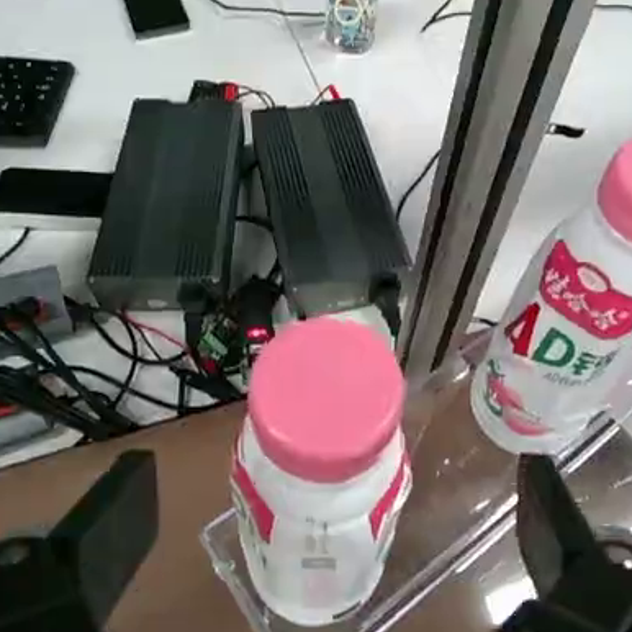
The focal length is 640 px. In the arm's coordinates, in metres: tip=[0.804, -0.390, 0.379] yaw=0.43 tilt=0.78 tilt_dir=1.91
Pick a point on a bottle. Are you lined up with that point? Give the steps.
Bottle: pixel (603, 280)
Spot straight below the gripper: (341, 463)
Gap right in the image ≈ 0.093 m
Gap up in the image ≈ 0.081 m
Image right, in the arm's axes = (cos(yaw), sin(yaw)) = (cos(0.43), sin(0.43)) = (0.909, 0.417)
Image up, in the arm's axes = (-sin(yaw), cos(yaw)) = (-0.417, 0.909)
Move = gap right × image right + gap up × image up = 0.093 × (0.909, 0.417) + 0.081 × (-0.417, 0.909) = (0.051, 0.112) m
Goal = tip + move = (0.804, -0.390) + (0.051, 0.112) = (0.855, -0.278) m
Distance to move = √(0.051² + 0.112²) = 0.123 m
Lined up (within 0.02 m)? 0.123 ≥ 0.02, so no
